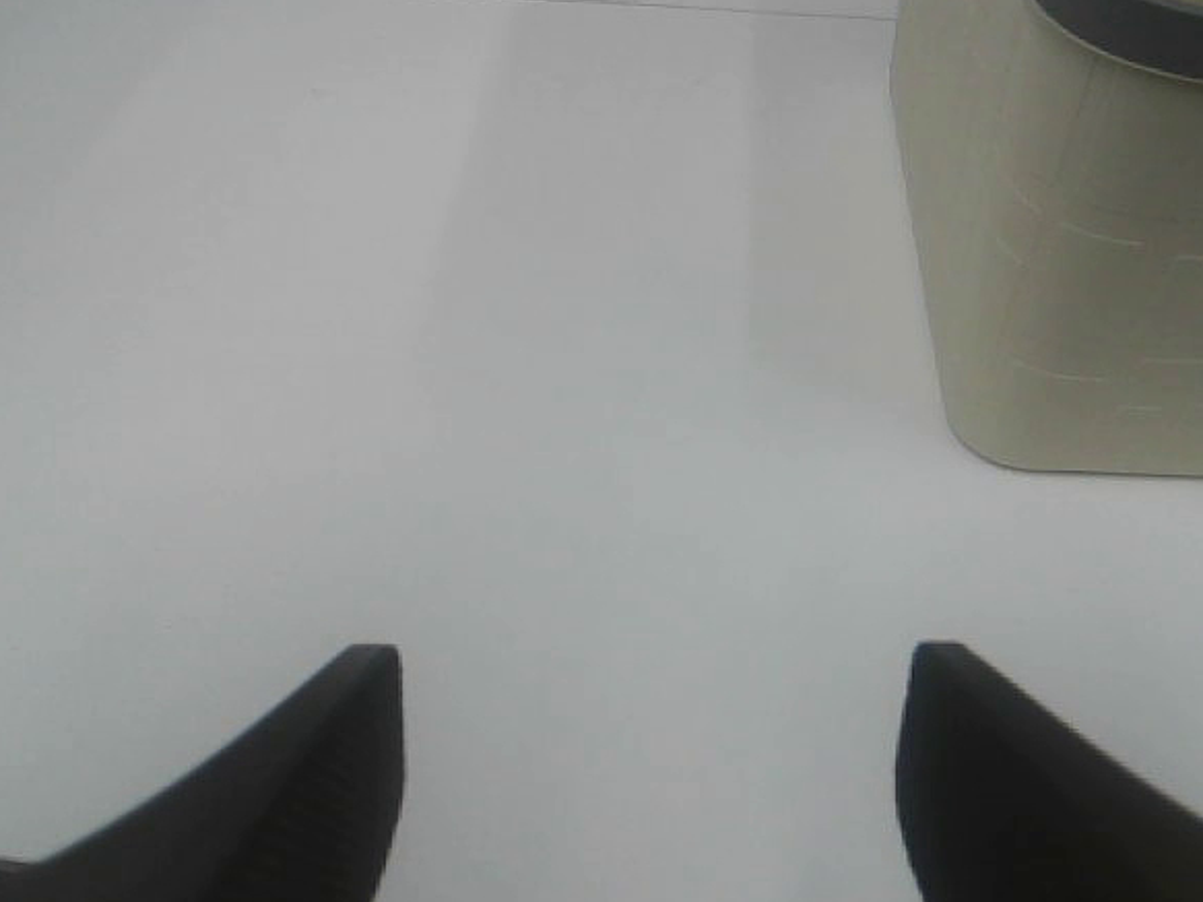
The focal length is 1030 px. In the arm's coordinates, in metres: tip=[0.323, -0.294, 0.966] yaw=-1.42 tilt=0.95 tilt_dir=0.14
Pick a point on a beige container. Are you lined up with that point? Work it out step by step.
Beige container: pixel (1115, 261)
Spot straight below the gripper: below the image
Error right in the image ≈ 0.158 m
Error up in the image ≈ 0.199 m
Image right, in the arm's axes = (cos(yaw), sin(yaw)) = (cos(-1.42), sin(-1.42)) = (0.150, -0.989)
Image up, in the arm's axes = (-sin(yaw), cos(yaw)) = (0.989, 0.150)
Move = error right × image right + error up × image up = 0.158 × (0.150, -0.989) + 0.199 × (0.989, 0.150) = (0.221, -0.126) m
Target = tip + move = (0.323, -0.294) + (0.221, -0.126) = (0.544, -0.420) m
Length of the move = √(0.221² + (-0.126)²) = 0.254 m
Lined up (within 0.02 m)? 0.254 ≥ 0.02, so no
